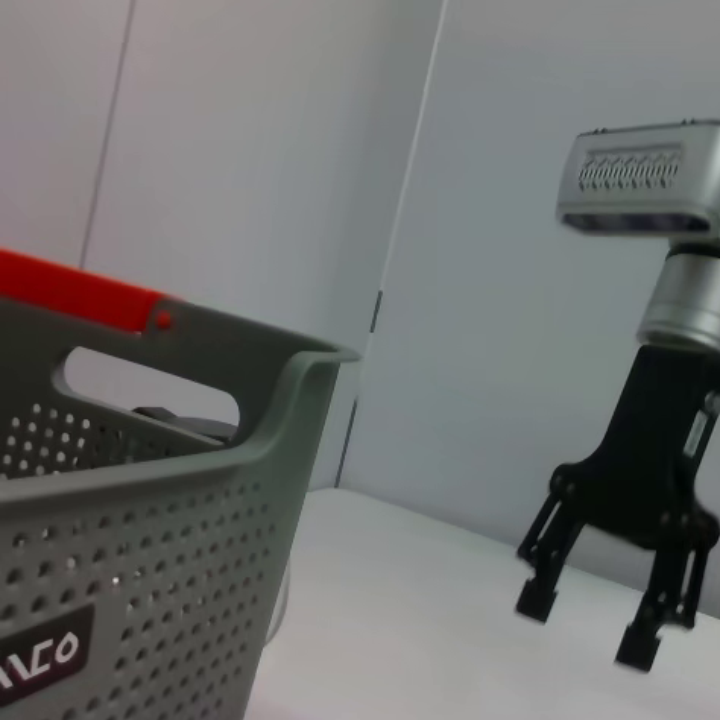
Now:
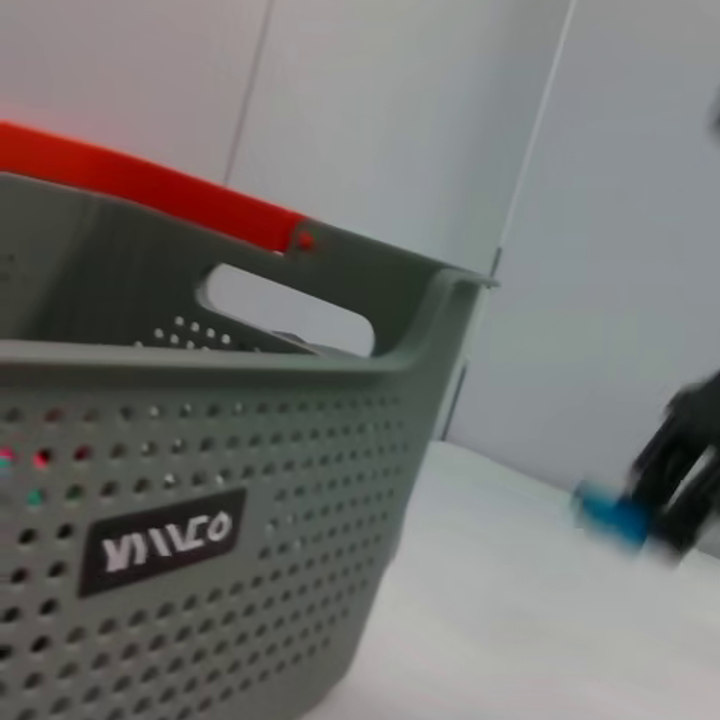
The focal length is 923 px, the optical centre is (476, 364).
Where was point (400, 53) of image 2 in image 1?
[261, 111]
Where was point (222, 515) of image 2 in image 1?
[69, 636]
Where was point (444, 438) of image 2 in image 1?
[337, 483]
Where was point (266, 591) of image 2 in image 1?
[126, 701]
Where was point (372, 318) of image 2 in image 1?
[236, 395]
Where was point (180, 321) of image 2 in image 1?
[37, 409]
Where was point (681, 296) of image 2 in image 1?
[559, 330]
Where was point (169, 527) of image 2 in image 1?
[11, 658]
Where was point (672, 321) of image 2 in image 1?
[552, 354]
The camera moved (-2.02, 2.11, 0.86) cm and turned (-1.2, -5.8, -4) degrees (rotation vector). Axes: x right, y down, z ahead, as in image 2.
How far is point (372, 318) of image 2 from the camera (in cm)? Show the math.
In image 1: (236, 395)
Lens distortion: small
Corrected for the turn = (236, 395) rotated by (1.2, 5.8, 4) degrees = (333, 362)
Disparity in y = 362 - 318 = 44 px
Pixels from centre = 362 - 364 = -2 px
Depth = (focal length × move down - pixels from centre × move ahead) / disparity = (923 × 2.11 - (-2) × 0.86) / 44 = (1947.53 - (-1.72)) / 44 = 1949.25 / 44 = 44.3 cm
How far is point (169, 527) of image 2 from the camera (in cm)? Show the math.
In image 1: (11, 658)
Lens distortion: small
Corrected for the turn = (11, 658) rotated by (1.2, 5.8, 4) degrees = (108, 596)
Disparity in y = 596 - 527 = 69 px
Pixels from centre = 596 - 364 = 232 px
Depth = (focal length × move down - pixels from centre × move ahead) / disparity = (923 × 2.11 - 232 × 0.86) / 69 = (1947.53 - 199.52) / 69 = 1748.01 / 69 = 25.3 cm
